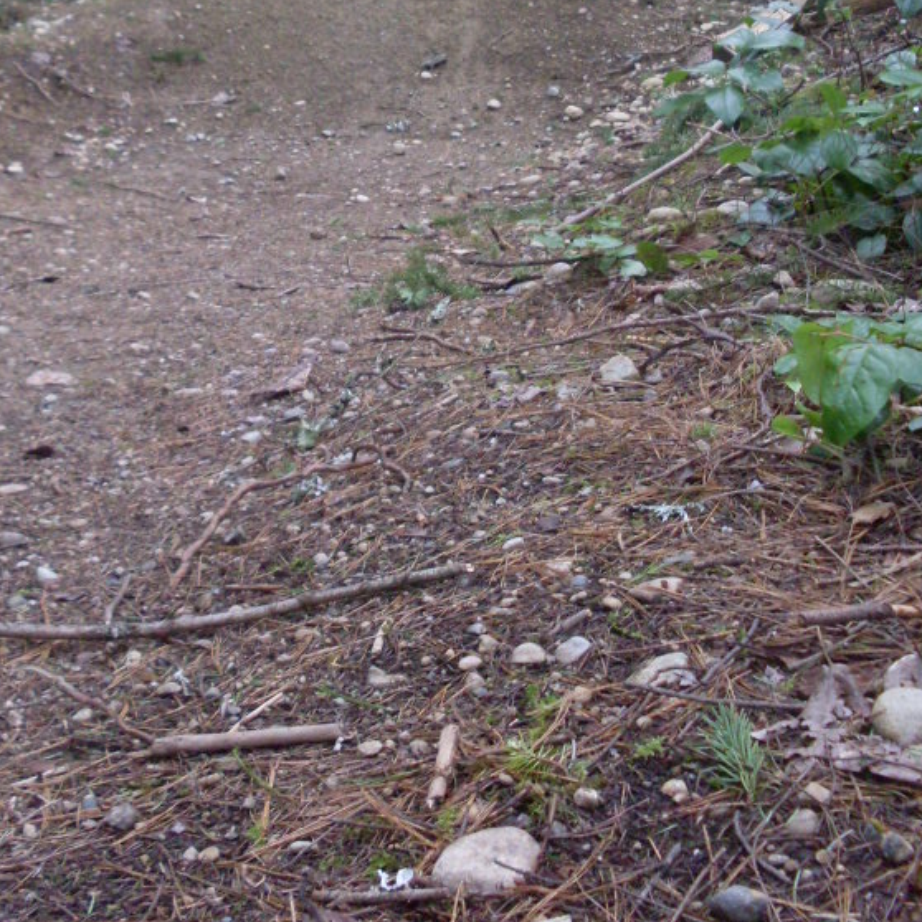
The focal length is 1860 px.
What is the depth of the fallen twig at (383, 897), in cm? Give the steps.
Opposite edges: (313, 900), (455, 897)
Physical span ≈ 8.0 cm
Span in pixels = sqrt((455 - 313)^2 + (900 - 897)^2) = 142 px
Distance from the camera = focal length * physical span / span in pixels = 1860 * 8.0 / 142 = 104.8 cm
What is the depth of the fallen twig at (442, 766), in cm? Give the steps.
Opposite edges: (453, 723), (434, 808)
Physical span ≈ 5.5 cm
Span in pixels = sqrt((453 - 434)^2 + (808 - 723)^2) = 87 px
Distance from the camera = focal length * physical span / span in pixels = 1860 * 5.5 / 87 = 117.6 cm
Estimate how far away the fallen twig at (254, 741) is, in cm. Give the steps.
Opposite edges: (146, 748), (342, 734)
Physical span ≈ 12.6 cm
Span in pixels = sqrt((342 - 146)^2 + (748 - 734)^2) = 196 px
Distance from the camera = focal length * physical span / span in pixels = 1860 * 12.6 / 196 = 119.6 cm
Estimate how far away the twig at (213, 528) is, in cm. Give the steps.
Opposite edges: (170, 589), (291, 474)
Physical span ≈ 14.6 cm
Span in pixels = sqrt((291 - 170)^2 + (589 - 474)^2) = 167 px
Distance from the camera = focal length * physical span / span in pixels = 1860 * 14.6 / 167 = 162.6 cm
